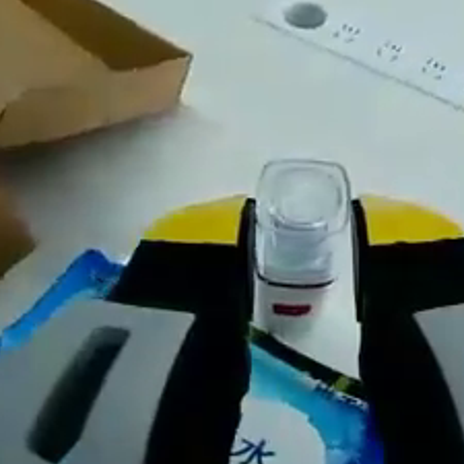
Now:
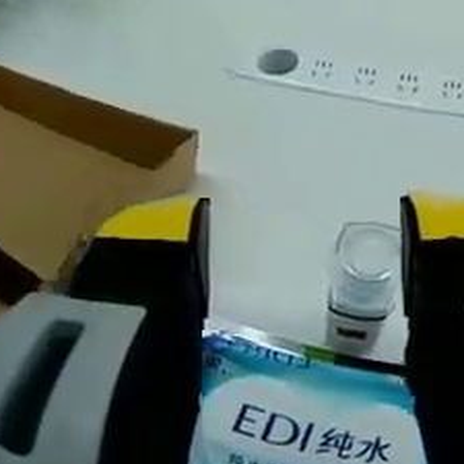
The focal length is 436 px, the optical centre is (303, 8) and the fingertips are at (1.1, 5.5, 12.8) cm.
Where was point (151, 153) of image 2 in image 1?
[133, 61]
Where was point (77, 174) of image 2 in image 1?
[61, 70]
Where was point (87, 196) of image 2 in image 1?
[53, 83]
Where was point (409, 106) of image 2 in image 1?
[428, 92]
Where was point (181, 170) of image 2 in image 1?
[162, 89]
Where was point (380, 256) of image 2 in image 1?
[316, 203]
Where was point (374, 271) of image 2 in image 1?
[307, 217]
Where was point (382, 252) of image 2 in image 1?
[319, 199]
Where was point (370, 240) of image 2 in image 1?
[302, 182]
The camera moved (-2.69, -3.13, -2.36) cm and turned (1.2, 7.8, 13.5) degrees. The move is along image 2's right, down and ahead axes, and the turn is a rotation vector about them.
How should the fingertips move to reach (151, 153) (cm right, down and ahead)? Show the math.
Same point in image 1: (133, 61)
Lens distortion: too large to triangulate
Estimated depth ≈ 30.4 cm
Right of the camera ≈ -11.5 cm
Down from the camera ≈ 11.0 cm
From the fingertips = (right, down, depth) - fingertips = (-11.5, 11.0, 30.4) - (1.1, 5.5, 12.8) = (-12.6, 5.5, 17.6) cm
Between the fingers? no
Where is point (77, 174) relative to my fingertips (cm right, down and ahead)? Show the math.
Same point in image 1: (61, 70)
Lens distortion: too large to triangulate
Estimated depth ≈ 28.0 cm
Right of the camera ≈ -17.1 cm
Down from the camera ≈ 12.5 cm
From the fingertips = (right, down, depth) - fingertips = (-17.1, 12.5, 28.0) - (1.1, 5.5, 12.8) = (-18.2, 7.0, 15.2) cm
Between the fingers? no
